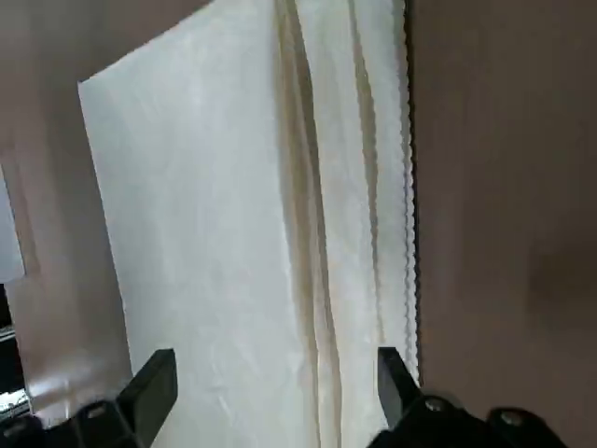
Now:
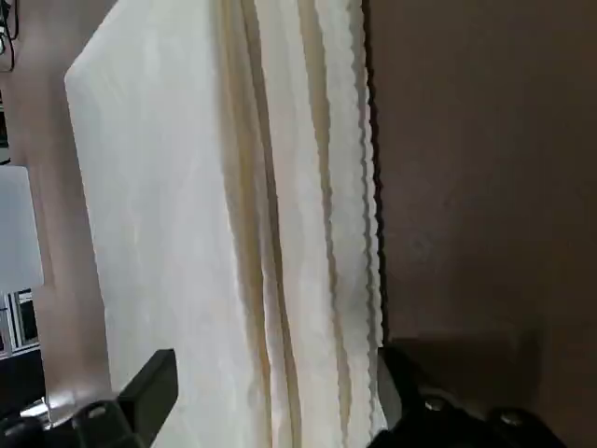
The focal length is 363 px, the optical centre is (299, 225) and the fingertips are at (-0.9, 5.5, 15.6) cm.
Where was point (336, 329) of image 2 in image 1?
[378, 324]
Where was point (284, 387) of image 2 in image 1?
[332, 369]
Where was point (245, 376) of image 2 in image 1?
[296, 357]
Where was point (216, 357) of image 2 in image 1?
[262, 344]
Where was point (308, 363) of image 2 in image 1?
[353, 351]
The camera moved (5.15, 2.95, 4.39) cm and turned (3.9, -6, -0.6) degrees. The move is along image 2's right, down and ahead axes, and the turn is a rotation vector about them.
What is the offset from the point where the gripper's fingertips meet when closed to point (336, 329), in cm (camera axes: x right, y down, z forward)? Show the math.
Match in image 1: (378, 324)
Lens distortion: small
Without the rotation = (378, 324) rotated by (-3.9, 6, 0.6) degrees = (420, 356)
Disparity in x = 420 − 336 = 84 px
Pixels from centre = 420 − 299 = 121 px
Depth = (focal length × move right − pixels from centre × move ahead) ÷ disparity = (363 × 5.15 − 121 × 4.39) ÷ 84 = (1869.45 − 531.19) ÷ 84 = 1338.26 ÷ 84 = 15.9 cm
Right of the camera = (x − centre x) × depth ÷ focal length = (336 − 299) × 15.9 ÷ 363 = 1.6 cm
Down from the camera = (y − centre y) × depth ÷ focal length = (329 − 225) × 15.9 ÷ 363 = 4.6 cm
From the fingertips = (right, down, depth) − fingertips = (1.6, 4.6, 15.9) − (-0.9, 5.5, 15.6) = (2.5, -0.9, 0.3) cm
Between the fingers? maybe
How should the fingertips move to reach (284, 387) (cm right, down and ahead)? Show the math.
Match in image 1: (332, 369)
Lens distortion: small
Without the rotation = (332, 369) rotated by (-3.9, 6, 0.6) degrees = (371, 402)
Disparity in x = 371 − 284 = 87 px
Pixels from centre = 371 − 299 = 72 px
Depth = (focal length × move right − pixels from centre × move ahead) ÷ disparity = (363 × 5.15 − 72 × 4.39) ÷ 87 = (1869.45 − 316.08) ÷ 87 = 1553.37 ÷ 87 = 17.9 cm
Right of the camera = (x − centre x) × depth ÷ focal length = (284 − 299) × 17.9 ÷ 363 = -0.7 cm
Down from the camera = (y − centre y) × depth ÷ focal length = (387 − 225) × 17.9 ÷ 363 = 8.0 cm
From the fingertips = (right, down, depth) − fingertips = (-0.7, 8.0, 17.9) − (-0.9, 5.5, 15.6) = (0.2, 2.5, 2.3) cm
Between the fingers? no
